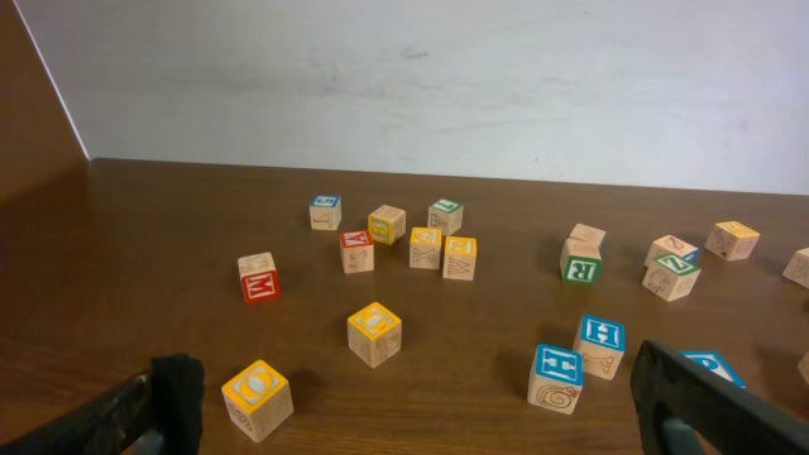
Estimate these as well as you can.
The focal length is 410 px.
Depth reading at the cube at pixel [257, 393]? 9.8 inches
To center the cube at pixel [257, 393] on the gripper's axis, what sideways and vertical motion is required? 3.5 inches left, 5.1 inches down
